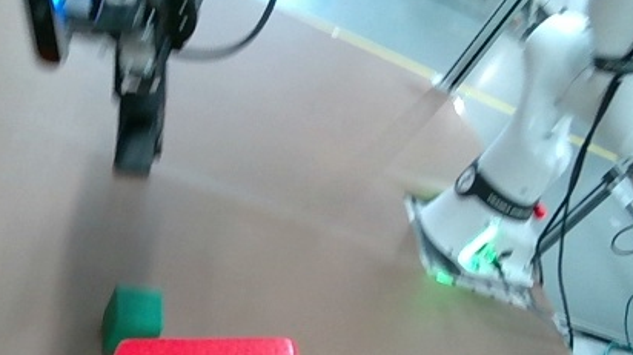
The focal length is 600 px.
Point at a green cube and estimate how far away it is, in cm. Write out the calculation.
Pixel: (134, 312)
Endpoints: (103, 321), (162, 321)
Apparent span = 162 - 103 = 59 px
Actual span ≈ 6.4 cm
Depth = focal length * actual span / apparent span = 600 * 6.4 / 59 = 65.1 cm
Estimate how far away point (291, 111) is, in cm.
117.6
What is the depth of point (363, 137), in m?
1.231
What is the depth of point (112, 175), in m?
0.823
